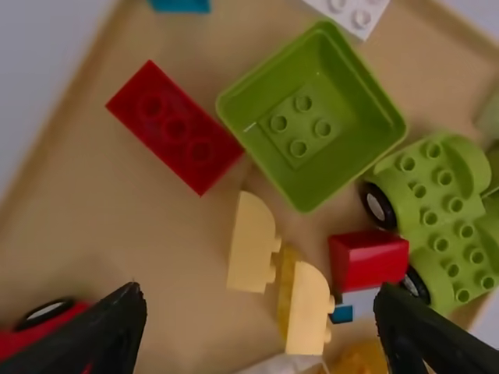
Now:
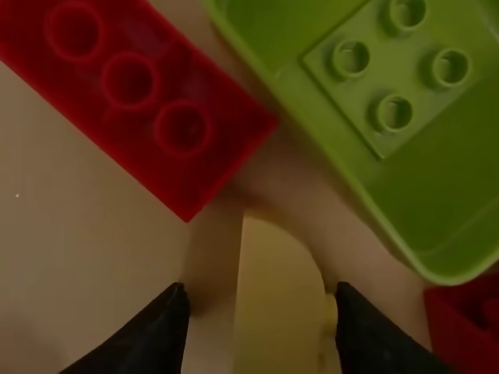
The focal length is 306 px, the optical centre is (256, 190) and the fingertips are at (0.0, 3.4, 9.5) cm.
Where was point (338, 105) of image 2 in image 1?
[274, 144]
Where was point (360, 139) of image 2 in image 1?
[284, 160]
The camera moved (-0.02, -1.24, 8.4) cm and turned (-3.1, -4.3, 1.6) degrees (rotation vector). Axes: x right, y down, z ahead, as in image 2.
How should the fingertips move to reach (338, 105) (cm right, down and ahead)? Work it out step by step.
In image 1: (274, 144)
Lens distortion: small
Without the rotation = (274, 144) rotated by (3.1, 4.3, -1.6) degrees = (296, 126)
Parallax in x = 296 - 338 = -42 px
Pixels from centre = 296 - 256 = 40 px
Depth = (focal length · move right - pixels from centre · move ahead) / parallax = (306 · (-0.02) - 40 · 8.4) / (-42) = (-6.12 - 336) / (-42) = -342.12 / (-42) = 8.1 cm
Right of the camera = (x - centre x) · depth / focal length = (338 - 256) · 8.1 / 306 = 2.2 cm
Down from the camera = (y - centre y) · depth / focal length = (105 - 190) · 8.1 / 306 = -2.2 cm
From the fingertips = (right, down, depth) - fingertips = (2.2, -2.2, 8.1) - (0.0, 3.4, 9.5) = (2.2, -5.6, -1.4) cm
Would the fingertips close on that exact spot? no
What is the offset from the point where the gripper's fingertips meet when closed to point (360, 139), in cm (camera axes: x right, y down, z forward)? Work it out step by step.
In image 1: (284, 160)
Lens distortion: small
Without the rotation = (284, 160) rotated by (3.1, 4.3, -1.6) degrees = (307, 142)
Parallax in x = 307 - 360 = -53 px
Pixels from centre = 307 - 256 = 51 px
Depth = (focal length · move right - pixels from centre · move ahead) / parallax = (306 · (-0.02) - 51 · 8.4) / (-53) = (-6.12 - 428.4) / (-53) = -434.52 / (-53) = 8.2 cm
Right of the camera = (x - centre x) · depth / focal length = (360 - 256) · 8.2 / 306 = 2.8 cm
Down from the camera = (y - centre y) · depth / focal length = (139 - 190) · 8.2 / 306 = -1.4 cm
From the fingertips = (right, down, depth) - fingertips = (2.8, -1.4, 8.2) - (0.0, 3.4, 9.5) = (2.8, -4.8, -1.3) cm
Would the fingertips close on that exact spot? no
